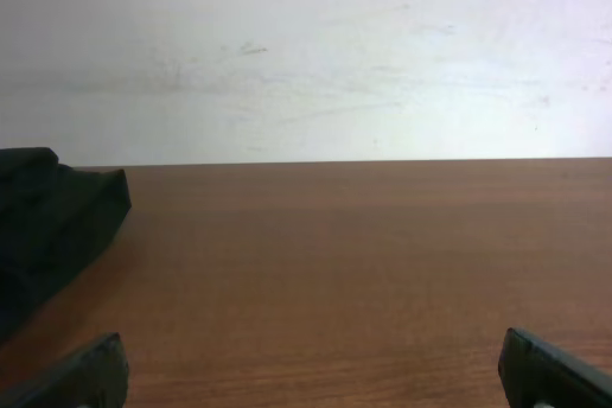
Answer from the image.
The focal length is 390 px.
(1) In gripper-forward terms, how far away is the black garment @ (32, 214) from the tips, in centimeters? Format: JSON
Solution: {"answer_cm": 21.8}
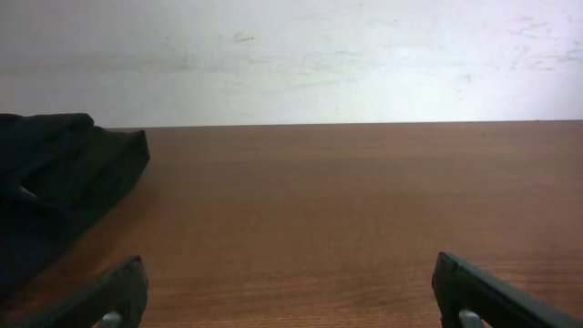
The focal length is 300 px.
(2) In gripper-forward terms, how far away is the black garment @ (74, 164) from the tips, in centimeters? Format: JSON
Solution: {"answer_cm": 22.0}
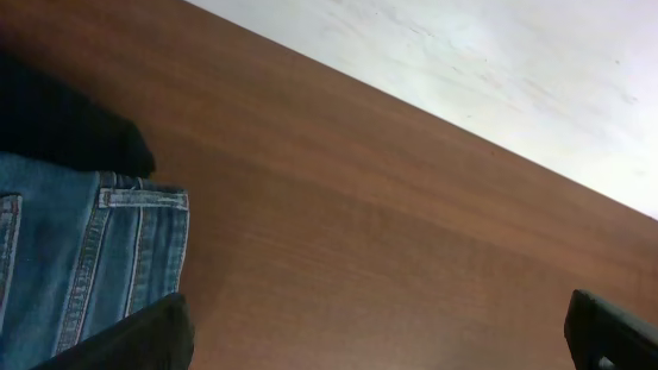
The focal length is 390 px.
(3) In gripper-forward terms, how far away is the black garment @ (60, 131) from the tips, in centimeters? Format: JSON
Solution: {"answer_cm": 22.3}
